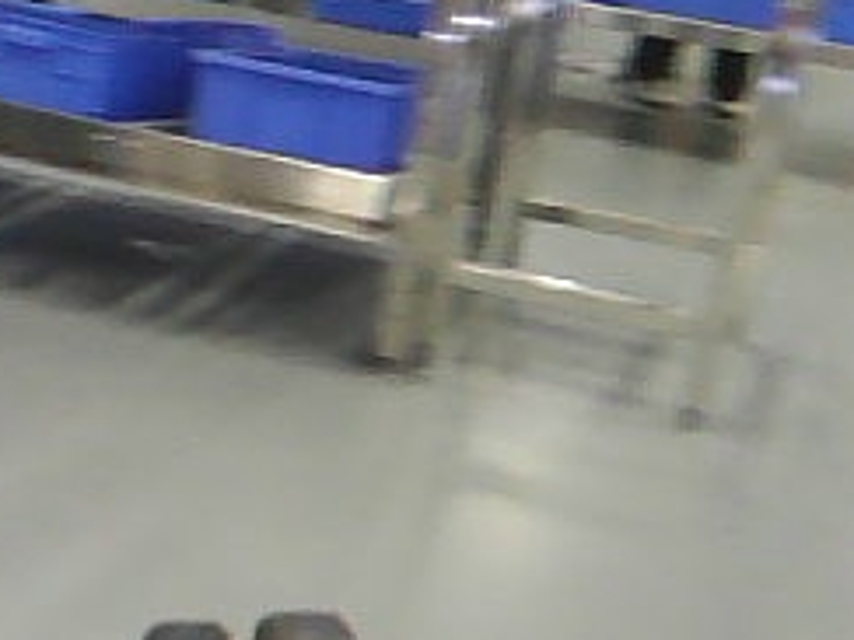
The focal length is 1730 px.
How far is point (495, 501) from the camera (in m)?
2.471
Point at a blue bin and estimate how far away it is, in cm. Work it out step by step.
Pixel: (334, 110)
Edges: (193, 91), (411, 122)
Size in the image = sqrt((411 - 193)^2 + (122 - 91)^2) = 220 px
Real size ≈ 35.9 cm
Distance from the camera = focal length * real size / size in the image = 1730 * 35.9 / 220 = 282.3 cm
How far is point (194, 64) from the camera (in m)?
2.834
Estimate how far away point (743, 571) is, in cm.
235.9
